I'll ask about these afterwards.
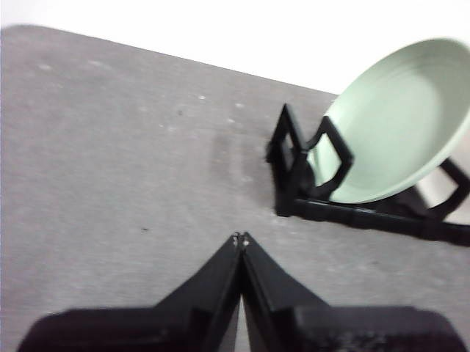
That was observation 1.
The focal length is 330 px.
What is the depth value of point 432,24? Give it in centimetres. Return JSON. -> {"value_cm": 68.7}
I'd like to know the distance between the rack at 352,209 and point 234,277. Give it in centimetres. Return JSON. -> {"value_cm": 27.6}
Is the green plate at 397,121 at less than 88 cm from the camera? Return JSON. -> {"value": true}
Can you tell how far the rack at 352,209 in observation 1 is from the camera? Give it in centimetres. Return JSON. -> {"value_cm": 35.2}
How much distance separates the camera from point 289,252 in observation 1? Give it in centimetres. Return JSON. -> {"value_cm": 30.2}
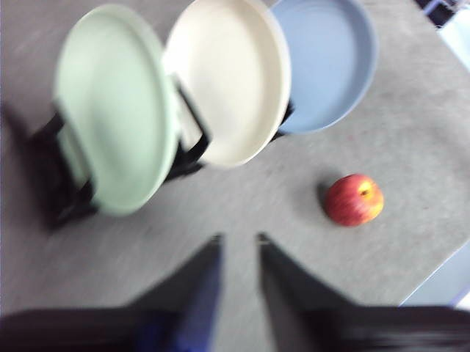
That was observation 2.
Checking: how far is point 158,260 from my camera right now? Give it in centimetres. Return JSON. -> {"value_cm": 39.4}
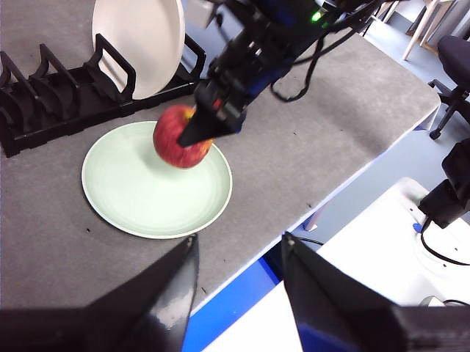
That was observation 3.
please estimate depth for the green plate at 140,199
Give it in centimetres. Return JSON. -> {"value_cm": 44.8}
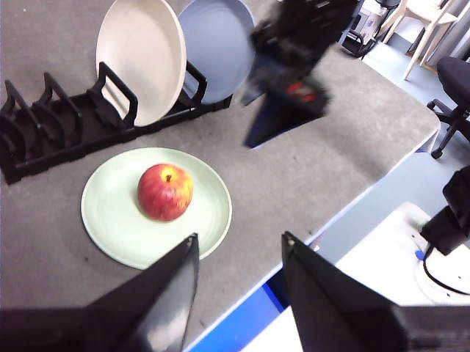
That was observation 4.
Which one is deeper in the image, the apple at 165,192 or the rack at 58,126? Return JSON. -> {"value": "rack"}
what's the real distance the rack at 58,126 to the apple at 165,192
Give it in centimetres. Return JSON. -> {"value_cm": 21.6}
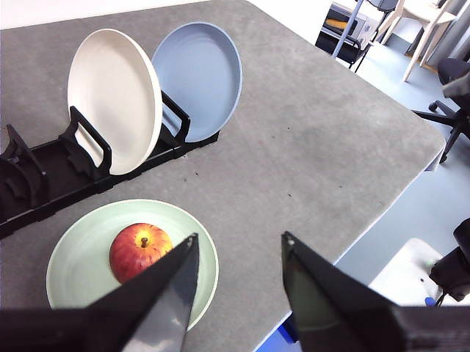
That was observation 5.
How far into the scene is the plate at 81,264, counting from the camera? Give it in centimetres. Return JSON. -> {"value_cm": 41.4}
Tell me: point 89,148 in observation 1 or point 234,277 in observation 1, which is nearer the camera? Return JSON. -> {"value": "point 234,277 in observation 1"}
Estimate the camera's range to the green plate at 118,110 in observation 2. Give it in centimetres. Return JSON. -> {"value_cm": 34.8}
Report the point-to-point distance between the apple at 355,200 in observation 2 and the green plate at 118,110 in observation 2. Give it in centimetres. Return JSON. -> {"value_cm": 32.1}
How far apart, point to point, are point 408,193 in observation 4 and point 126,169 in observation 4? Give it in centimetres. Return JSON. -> {"value_cm": 179.6}
